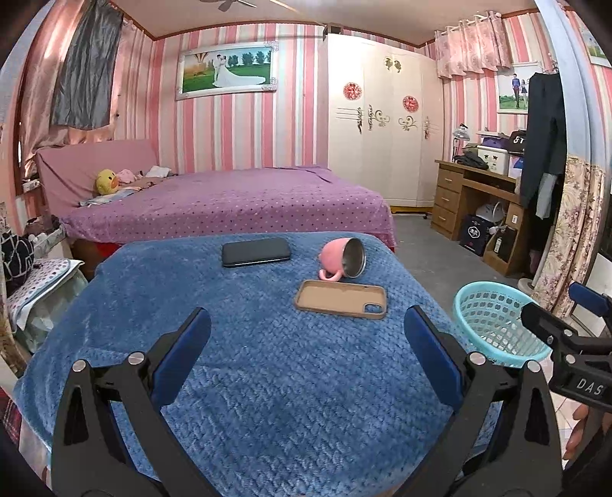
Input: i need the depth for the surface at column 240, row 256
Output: around 1.6 feet
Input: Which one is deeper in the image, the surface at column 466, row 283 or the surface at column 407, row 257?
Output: the surface at column 407, row 257
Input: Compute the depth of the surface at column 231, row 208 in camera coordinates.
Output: around 3.6 feet
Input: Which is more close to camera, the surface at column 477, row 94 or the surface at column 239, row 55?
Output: the surface at column 477, row 94
